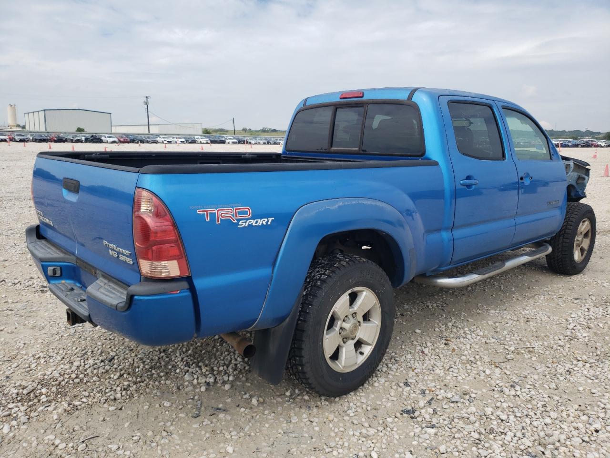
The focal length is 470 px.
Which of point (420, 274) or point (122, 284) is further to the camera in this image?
point (420, 274)

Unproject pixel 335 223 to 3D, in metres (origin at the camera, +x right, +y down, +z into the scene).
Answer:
(0.17, -0.03, 2.72)

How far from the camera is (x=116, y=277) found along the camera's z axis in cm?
243

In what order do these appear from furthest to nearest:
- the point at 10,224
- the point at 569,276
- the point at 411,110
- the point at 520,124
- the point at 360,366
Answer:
the point at 10,224, the point at 569,276, the point at 520,124, the point at 411,110, the point at 360,366

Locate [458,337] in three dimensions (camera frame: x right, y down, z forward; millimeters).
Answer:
(1245, 881, 3850)

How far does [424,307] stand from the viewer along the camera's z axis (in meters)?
4.46

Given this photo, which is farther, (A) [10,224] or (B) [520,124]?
(A) [10,224]

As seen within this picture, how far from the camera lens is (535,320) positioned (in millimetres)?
4168

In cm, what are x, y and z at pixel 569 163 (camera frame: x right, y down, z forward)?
(300, -74, 537)

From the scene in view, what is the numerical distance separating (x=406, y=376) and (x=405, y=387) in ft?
0.45

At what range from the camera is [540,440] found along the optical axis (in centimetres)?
260

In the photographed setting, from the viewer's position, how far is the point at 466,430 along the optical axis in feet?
8.79

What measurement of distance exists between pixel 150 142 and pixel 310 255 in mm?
60206

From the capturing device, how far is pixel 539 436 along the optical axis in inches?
104

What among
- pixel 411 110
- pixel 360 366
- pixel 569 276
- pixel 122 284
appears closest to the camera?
pixel 122 284

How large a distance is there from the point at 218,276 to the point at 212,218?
287mm

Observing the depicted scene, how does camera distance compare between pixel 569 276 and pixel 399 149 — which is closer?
pixel 399 149

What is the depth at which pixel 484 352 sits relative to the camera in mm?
3602

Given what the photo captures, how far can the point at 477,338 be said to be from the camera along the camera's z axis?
383 cm

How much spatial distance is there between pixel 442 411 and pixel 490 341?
1.13 meters

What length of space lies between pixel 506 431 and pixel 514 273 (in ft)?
10.5

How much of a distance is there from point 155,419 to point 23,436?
0.69 metres

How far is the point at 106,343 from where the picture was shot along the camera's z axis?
364cm
